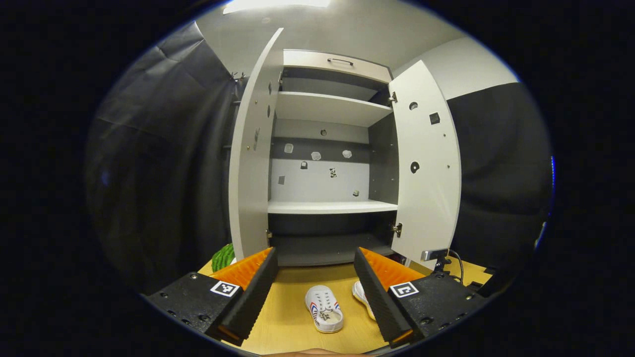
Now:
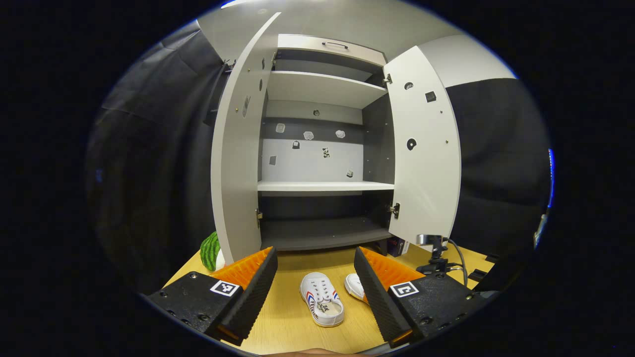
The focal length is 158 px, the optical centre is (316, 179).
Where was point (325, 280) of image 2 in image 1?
[328, 292]
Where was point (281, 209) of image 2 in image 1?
[289, 228]
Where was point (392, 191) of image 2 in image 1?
[395, 212]
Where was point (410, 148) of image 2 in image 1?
[413, 171]
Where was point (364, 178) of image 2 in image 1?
[369, 197]
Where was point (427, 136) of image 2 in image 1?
[430, 160]
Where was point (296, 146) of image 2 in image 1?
[304, 166]
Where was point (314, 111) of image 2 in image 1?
[321, 131]
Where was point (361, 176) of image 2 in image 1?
[367, 195]
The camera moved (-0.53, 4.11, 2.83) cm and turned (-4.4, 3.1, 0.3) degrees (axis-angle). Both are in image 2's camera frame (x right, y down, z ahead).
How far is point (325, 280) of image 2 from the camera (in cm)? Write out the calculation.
Same point in image 1: (328, 292)
Lens distortion: too large to triangulate
Depth: about 35.6 cm
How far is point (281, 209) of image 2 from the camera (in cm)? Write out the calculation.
Same point in image 1: (289, 228)
Lens distortion: too large to triangulate
Depth: about 65.0 cm
